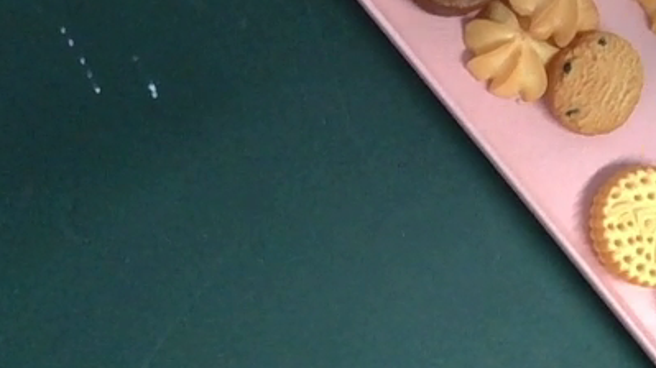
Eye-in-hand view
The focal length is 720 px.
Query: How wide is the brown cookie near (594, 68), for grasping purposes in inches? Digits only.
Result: 1.5
